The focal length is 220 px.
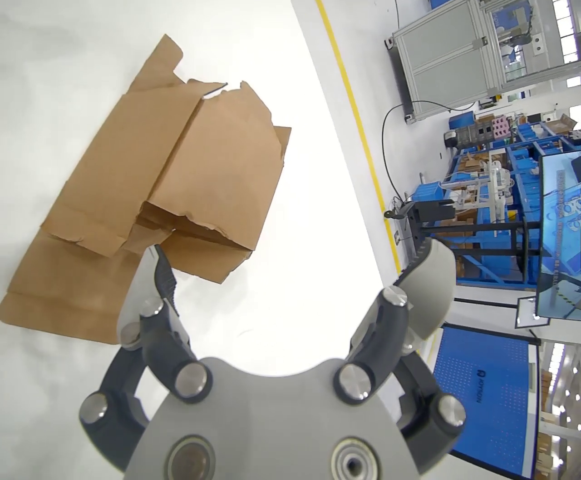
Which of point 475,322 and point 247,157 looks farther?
point 475,322

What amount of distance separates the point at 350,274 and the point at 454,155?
6.321 meters

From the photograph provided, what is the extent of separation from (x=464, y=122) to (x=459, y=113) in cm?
40.1

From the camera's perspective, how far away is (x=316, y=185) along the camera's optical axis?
33.2 centimetres

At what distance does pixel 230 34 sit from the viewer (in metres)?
0.243

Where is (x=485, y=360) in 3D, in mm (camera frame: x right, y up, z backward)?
(2439, -1505, -2321)

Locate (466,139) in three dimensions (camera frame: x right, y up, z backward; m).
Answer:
(3.981, 1.955, -4.313)

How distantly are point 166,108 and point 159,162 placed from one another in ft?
0.154

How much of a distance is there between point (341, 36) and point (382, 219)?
1539mm

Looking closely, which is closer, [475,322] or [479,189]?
[479,189]

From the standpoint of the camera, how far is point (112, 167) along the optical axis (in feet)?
0.476

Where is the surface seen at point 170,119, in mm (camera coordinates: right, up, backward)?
(-73, 77, -147)

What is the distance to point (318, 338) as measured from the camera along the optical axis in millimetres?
330

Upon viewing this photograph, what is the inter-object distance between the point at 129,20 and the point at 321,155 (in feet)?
0.864

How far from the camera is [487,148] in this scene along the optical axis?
446.4 centimetres

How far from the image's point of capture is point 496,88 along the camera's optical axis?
1.881 m

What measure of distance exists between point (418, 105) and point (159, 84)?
3.110 meters

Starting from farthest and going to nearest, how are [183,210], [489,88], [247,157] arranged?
[489,88], [247,157], [183,210]

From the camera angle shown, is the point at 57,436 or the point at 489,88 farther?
the point at 489,88

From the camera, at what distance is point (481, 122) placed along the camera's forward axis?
13.587ft

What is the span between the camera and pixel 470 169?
3951mm

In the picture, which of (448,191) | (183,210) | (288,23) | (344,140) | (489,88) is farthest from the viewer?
(448,191)

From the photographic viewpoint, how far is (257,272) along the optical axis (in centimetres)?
26.0
